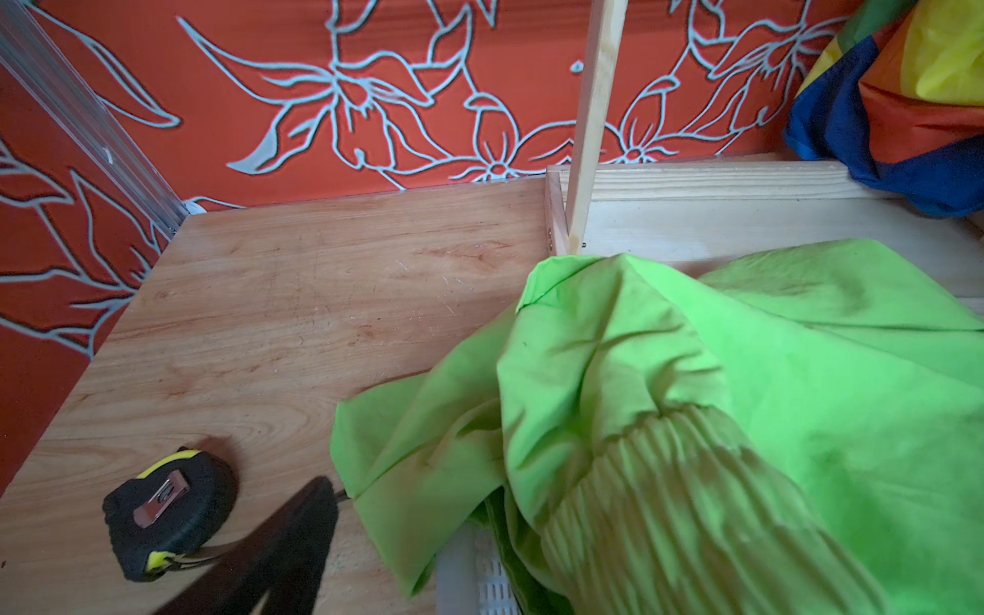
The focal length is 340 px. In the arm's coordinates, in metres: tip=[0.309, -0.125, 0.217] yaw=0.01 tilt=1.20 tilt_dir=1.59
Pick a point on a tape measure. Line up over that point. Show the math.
Tape measure: pixel (169, 509)
Spot straight below the gripper: (501, 575)
Error right in the image ≈ -0.238 m
Error up in the image ≈ 0.033 m
Image right, in the arm's axes = (cos(yaw), sin(yaw)) = (cos(0.01), sin(0.01)) = (1.000, 0.010)
Image up, in the arm's axes = (-sin(yaw), cos(yaw)) = (-0.010, 1.000)
Move = error right × image right + error up × image up = -0.238 × (1.000, 0.010) + 0.033 × (-0.010, 1.000) = (-0.238, 0.031) m
New position = tip + move = (0.309, -0.125) + (-0.238, 0.031) = (0.071, -0.094) m
Distance to move = √((-0.238)² + 0.031²) = 0.240 m
Already lined up (within 0.02 m)? 0.240 ≥ 0.02, so no
